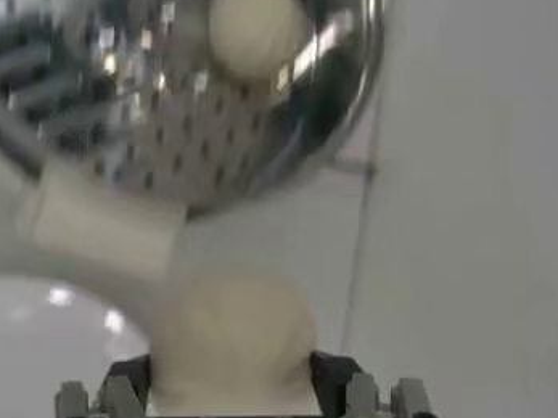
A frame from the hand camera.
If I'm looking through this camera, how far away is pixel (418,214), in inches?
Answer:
23.0
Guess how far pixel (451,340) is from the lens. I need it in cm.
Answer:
50.8
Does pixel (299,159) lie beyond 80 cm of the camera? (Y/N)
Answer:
N
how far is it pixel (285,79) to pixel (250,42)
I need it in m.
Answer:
0.038
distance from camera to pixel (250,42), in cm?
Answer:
38.7
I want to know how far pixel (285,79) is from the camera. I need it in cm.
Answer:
40.5
